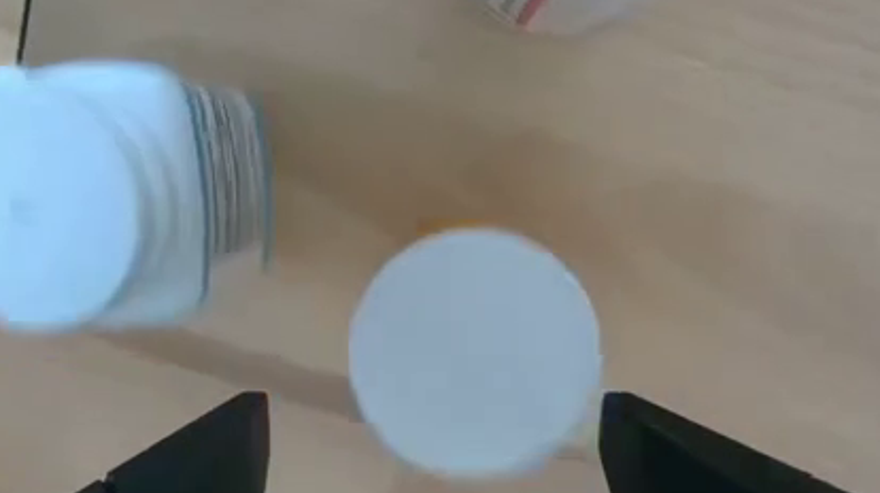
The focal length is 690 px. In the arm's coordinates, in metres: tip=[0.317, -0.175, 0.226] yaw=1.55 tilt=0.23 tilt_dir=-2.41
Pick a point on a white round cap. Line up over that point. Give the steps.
White round cap: at (475, 328)
Where the gripper would land: (449, 389)
Offset right in the image ≈ 0.004 m
Offset up in the image ≈ 0.011 m
Image right, in the arm's axes = (cos(yaw), sin(yaw)) = (cos(1.55), sin(1.55)) = (0.021, 1.000)
Image up, in the arm's axes = (-sin(yaw), cos(yaw)) = (-1.000, 0.021)
Move = offset right × image right + offset up × image up = 0.004 × (0.021, 1.000) + 0.011 × (-1.000, 0.021) = (-0.011, 0.004) m
Target = tip + move = (0.317, -0.175) + (-0.011, 0.004) = (0.306, -0.171) m
Length of the move = √((-0.011)² + 0.004²) = 0.012 m
Lined up before the move (within 0.02 m)? 0.012 < 0.02, so yes
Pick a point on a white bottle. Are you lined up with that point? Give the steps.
White bottle: at (88, 198)
Where the gripper would land: (449, 389)
Offset right in the image ≈ -0.055 m
Offset up in the image ≈ 0.035 m
Image right, in the arm's axes = (cos(yaw), sin(yaw)) = (cos(1.55), sin(1.55)) = (0.021, 1.000)
Image up, in the arm's axes = (-sin(yaw), cos(yaw)) = (-1.000, 0.021)
Move = offset right × image right + offset up × image up = -0.055 × (0.021, 1.000) + 0.035 × (-1.000, 0.021) = (-0.036, -0.054) m
Target = tip + move = (0.317, -0.175) + (-0.036, -0.054) = (0.281, -0.229) m
Length of the move = √((-0.036)² + (-0.054)²) = 0.065 m
Lined up (within 0.02 m)? 0.065 ≥ 0.02, so no
